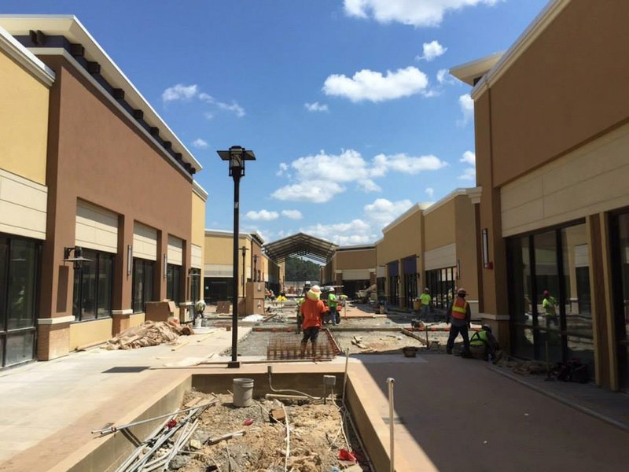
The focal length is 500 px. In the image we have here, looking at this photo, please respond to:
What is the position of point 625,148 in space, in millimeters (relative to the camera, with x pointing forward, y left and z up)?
(7617, -4730, 1334)

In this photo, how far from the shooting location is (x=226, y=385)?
31.2 feet

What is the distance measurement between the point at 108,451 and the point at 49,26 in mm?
11488

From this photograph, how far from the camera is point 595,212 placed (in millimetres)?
8398

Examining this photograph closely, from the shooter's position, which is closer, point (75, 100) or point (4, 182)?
point (4, 182)

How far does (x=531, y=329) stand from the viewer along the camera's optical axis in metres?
11.0

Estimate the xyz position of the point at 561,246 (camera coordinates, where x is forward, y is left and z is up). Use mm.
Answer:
(9789, -4834, -207)

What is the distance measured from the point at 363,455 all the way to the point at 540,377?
4441 mm

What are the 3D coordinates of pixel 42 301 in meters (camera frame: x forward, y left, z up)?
(11.82, 6.41, -1.55)

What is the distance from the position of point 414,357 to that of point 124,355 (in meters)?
7.56

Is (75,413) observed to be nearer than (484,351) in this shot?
Yes

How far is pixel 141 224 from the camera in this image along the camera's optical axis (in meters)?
19.2

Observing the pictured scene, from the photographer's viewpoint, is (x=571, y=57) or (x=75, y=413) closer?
(x=75, y=413)

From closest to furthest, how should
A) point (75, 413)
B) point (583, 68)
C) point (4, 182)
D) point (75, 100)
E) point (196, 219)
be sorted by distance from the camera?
point (75, 413), point (583, 68), point (4, 182), point (75, 100), point (196, 219)

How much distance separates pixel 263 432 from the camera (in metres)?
7.35

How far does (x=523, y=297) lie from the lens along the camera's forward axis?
1151 centimetres

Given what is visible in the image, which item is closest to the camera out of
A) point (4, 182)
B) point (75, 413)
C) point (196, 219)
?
point (75, 413)

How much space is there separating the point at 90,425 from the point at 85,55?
11.5 metres

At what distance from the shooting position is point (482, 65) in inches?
588

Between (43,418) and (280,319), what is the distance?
69.4 ft

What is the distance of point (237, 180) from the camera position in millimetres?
11188

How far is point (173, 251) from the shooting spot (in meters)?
23.9

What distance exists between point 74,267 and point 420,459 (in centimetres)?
1077
